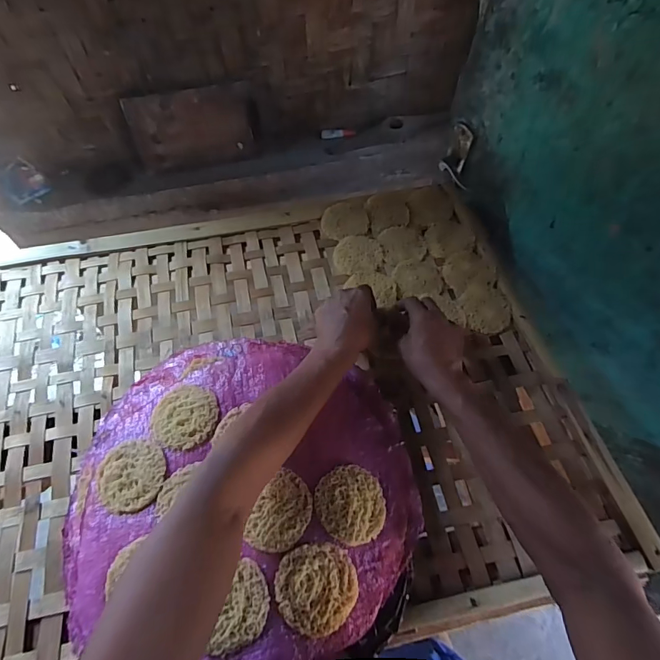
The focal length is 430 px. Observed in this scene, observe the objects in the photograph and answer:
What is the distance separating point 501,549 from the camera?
1.561 ft

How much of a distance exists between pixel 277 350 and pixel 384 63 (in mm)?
713

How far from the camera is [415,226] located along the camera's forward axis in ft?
2.316

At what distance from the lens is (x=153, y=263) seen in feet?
2.242

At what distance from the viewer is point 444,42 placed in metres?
0.885

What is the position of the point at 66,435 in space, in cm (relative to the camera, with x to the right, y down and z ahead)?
(-33.8, 13.5, 54.9)

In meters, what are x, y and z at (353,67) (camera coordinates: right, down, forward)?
(0.048, -0.547, 0.891)

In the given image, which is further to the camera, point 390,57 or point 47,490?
point 390,57

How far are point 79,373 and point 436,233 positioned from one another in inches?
22.59

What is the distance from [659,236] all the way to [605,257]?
0.260 ft

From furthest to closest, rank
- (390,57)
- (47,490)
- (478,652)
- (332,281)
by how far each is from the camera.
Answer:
(478,652), (390,57), (332,281), (47,490)

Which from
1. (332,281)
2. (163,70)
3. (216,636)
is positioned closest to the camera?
(216,636)

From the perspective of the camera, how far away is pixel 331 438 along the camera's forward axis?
0.489m

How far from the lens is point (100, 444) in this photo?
500 mm

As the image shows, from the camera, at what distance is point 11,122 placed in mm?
805

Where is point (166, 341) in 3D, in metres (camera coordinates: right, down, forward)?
(-0.237, 0.016, 0.620)

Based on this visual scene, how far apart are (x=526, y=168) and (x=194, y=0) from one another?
24.22 inches

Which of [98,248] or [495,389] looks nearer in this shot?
[495,389]

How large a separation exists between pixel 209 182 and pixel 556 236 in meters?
0.718

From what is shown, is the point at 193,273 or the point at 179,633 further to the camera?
the point at 193,273

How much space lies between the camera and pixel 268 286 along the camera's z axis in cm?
66.1

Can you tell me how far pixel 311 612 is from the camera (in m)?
0.403

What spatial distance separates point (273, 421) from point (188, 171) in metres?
0.731
